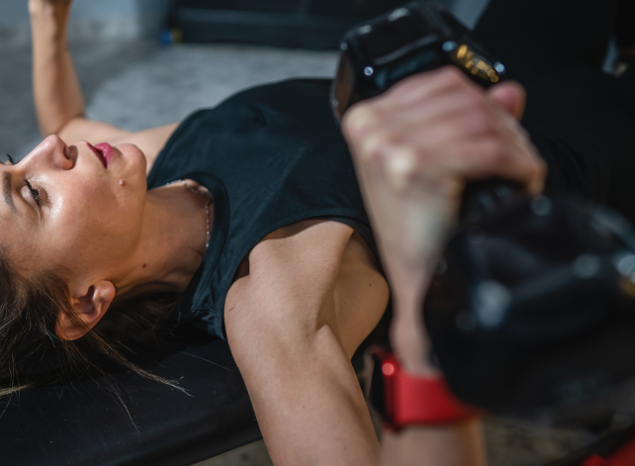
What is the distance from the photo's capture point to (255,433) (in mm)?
1106

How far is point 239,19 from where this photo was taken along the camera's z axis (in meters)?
3.82

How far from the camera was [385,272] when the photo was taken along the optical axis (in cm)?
113

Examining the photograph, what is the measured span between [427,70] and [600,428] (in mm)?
1079

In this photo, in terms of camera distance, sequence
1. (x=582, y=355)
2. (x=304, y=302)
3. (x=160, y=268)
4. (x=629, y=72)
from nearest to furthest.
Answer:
1. (x=582, y=355)
2. (x=304, y=302)
3. (x=160, y=268)
4. (x=629, y=72)

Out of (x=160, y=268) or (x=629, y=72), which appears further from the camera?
(x=629, y=72)

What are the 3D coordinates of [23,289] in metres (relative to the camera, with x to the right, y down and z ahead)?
(-0.46, 0.09, 1.02)

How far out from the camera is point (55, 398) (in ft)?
3.52

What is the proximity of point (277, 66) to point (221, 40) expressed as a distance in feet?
1.62

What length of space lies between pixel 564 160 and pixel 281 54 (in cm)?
273

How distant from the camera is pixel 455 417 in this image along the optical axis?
553 mm

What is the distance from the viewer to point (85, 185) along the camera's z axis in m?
1.02

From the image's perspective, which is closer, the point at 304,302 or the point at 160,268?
the point at 304,302

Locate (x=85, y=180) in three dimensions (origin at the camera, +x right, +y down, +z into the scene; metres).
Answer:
(-0.36, -0.08, 1.03)

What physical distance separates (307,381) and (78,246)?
1.38 ft

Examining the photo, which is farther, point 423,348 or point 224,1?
point 224,1

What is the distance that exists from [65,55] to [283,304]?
96cm

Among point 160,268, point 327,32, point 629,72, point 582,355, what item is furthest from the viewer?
point 327,32

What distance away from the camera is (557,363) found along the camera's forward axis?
19.5 inches

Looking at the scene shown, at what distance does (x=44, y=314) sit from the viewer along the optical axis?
104cm

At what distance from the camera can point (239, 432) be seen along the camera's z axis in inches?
42.6

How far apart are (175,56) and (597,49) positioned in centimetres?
262

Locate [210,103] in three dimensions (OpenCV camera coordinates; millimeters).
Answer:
(-506, -613, 3152)
